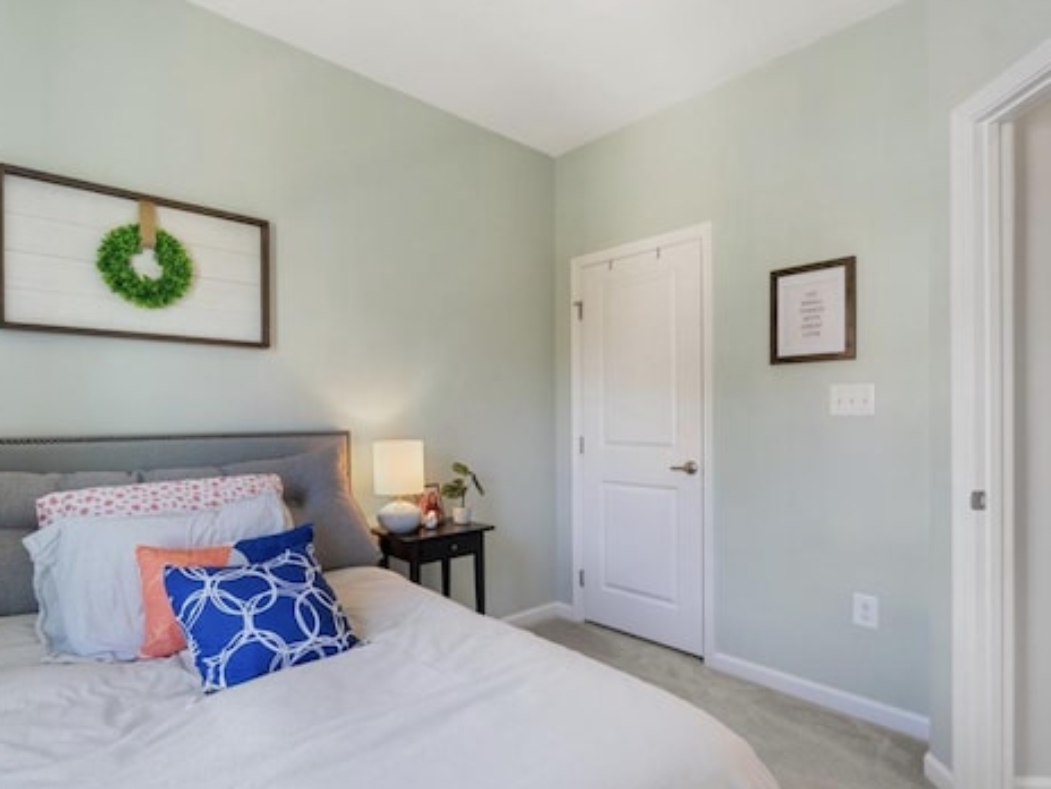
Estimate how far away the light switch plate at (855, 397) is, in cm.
244.6
